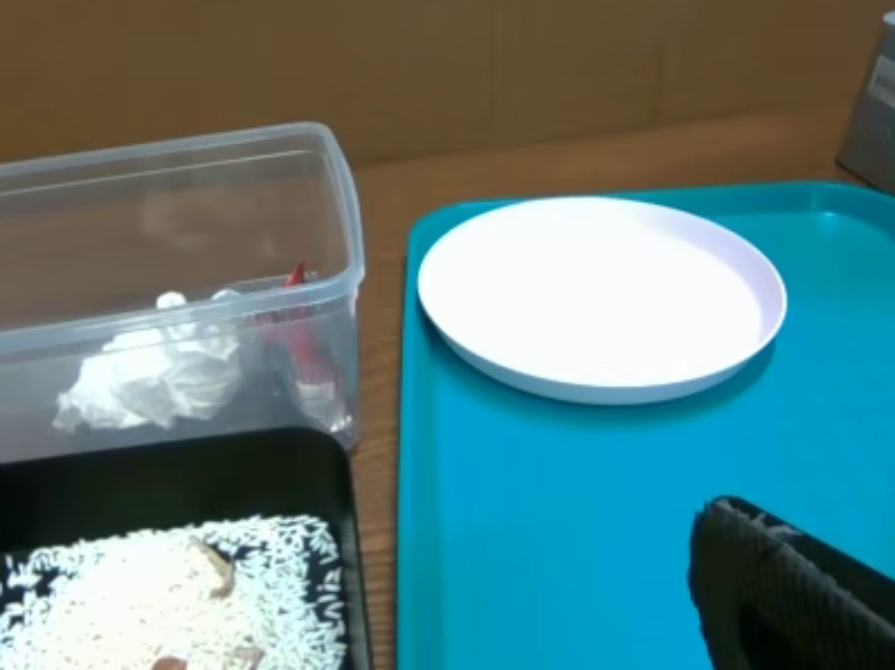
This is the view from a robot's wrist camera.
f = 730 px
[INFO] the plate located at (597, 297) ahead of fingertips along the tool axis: 287 millimeters
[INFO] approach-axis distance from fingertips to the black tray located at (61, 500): 148 millimeters
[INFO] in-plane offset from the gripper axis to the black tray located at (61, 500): 112 millimeters left / 138 millimeters down
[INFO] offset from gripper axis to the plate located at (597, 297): 139 millimeters right / 121 millimeters down
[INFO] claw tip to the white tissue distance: 202 millimeters
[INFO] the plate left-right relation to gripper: right
